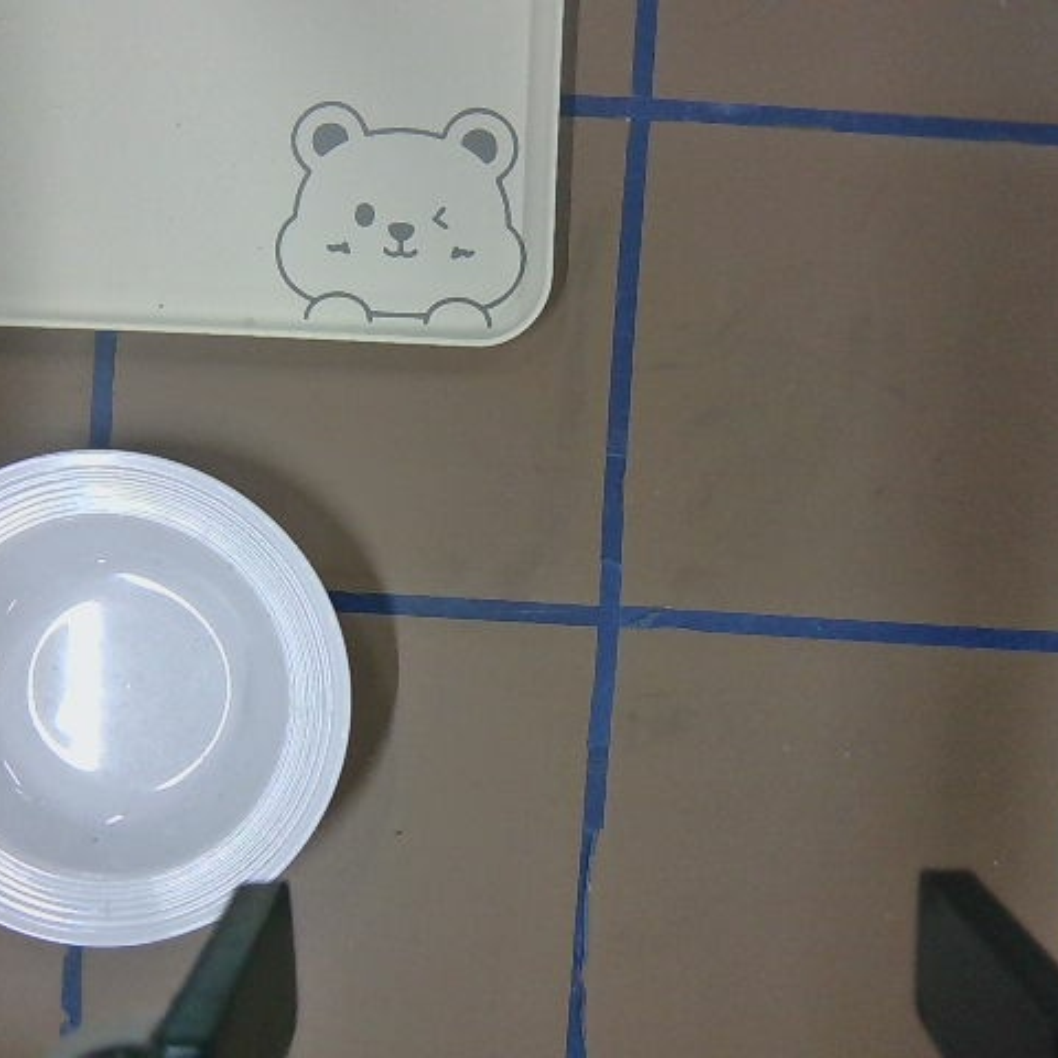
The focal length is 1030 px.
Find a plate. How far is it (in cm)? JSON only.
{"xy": [104, 684], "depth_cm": 48.0}
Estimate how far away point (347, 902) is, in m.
0.49
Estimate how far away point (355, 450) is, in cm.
48.5
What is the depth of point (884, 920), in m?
0.49
